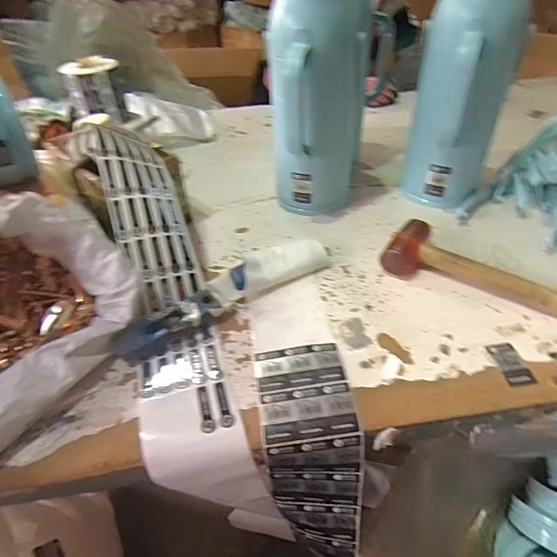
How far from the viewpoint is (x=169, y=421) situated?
0.402 m

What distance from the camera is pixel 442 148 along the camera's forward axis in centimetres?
61.7

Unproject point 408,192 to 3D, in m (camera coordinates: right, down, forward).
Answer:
(0.231, -0.153, 0.700)

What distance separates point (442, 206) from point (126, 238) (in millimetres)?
511

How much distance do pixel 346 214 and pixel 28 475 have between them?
0.563 m

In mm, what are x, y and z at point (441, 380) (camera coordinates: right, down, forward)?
(179, 112, 432)

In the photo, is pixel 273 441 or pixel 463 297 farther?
pixel 463 297

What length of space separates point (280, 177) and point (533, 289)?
0.406 meters

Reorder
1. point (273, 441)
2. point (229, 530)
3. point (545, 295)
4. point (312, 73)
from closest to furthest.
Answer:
1. point (273, 441)
2. point (545, 295)
3. point (312, 73)
4. point (229, 530)

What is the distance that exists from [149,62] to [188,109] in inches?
20.52

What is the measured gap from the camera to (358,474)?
42.6cm

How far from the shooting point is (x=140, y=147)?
59.2 cm

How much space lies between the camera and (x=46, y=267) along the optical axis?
509 mm

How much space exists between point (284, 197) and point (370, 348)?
33.2 centimetres

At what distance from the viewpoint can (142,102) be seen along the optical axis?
3.412 feet

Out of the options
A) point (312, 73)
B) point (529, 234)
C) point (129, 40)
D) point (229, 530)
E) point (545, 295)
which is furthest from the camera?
point (129, 40)

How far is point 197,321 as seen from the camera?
0.490 metres

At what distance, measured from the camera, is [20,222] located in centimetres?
43.4

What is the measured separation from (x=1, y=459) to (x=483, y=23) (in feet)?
2.463

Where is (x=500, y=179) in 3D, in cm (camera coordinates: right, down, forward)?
(38.8, -17.3, 69.0)

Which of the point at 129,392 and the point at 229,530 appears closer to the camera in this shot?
the point at 129,392

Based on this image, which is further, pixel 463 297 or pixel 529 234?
pixel 529 234

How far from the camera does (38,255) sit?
508 millimetres
